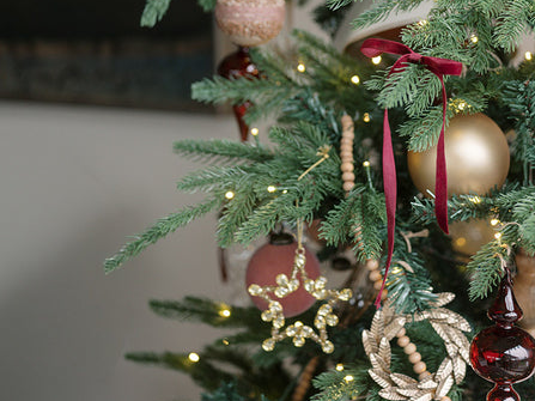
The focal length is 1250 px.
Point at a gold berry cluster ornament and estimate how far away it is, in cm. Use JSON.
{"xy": [291, 287], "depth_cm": 123.4}
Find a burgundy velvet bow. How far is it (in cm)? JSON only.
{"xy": [387, 141], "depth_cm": 109.6}
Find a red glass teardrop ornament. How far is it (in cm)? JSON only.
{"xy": [504, 360], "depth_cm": 107.6}
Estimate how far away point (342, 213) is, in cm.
117.3
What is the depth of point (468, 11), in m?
1.092
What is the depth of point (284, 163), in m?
1.222
